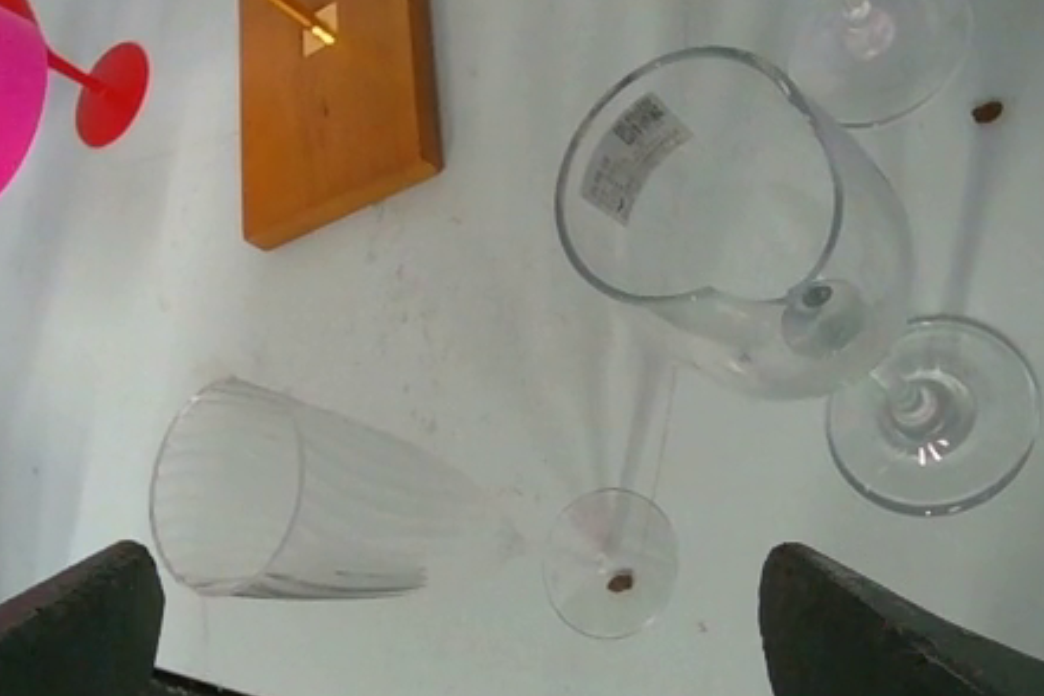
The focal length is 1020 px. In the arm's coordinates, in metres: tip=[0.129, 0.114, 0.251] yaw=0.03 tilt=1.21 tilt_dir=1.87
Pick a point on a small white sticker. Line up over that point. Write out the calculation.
Small white sticker: at (642, 138)
Going straight down, the gripper lands at: (884, 639)
Gap right in the image ≈ 0.014 m, after correcting for the viewing angle (in raw pixels, the point is left of the landing spot)
Gap up in the image ≈ 0.087 m
Image right, in the arm's axes = (cos(yaw), sin(yaw)) = (cos(0.03), sin(0.03)) = (1.000, 0.030)
Image up, in the arm's axes = (-sin(yaw), cos(yaw)) = (-0.030, 1.000)
Move = gap right · image right + gap up · image up = 0.014 · (1.000, 0.030) + 0.087 · (-0.030, 1.000) = (0.011, 0.087) m
New position = tip + move = (0.129, 0.114) + (0.011, 0.087) = (0.140, 0.201) m
Distance to move = √(0.011² + 0.087²) = 0.088 m
Lined up before moving (within 0.02 m)? 0.088 ≥ 0.02, so no
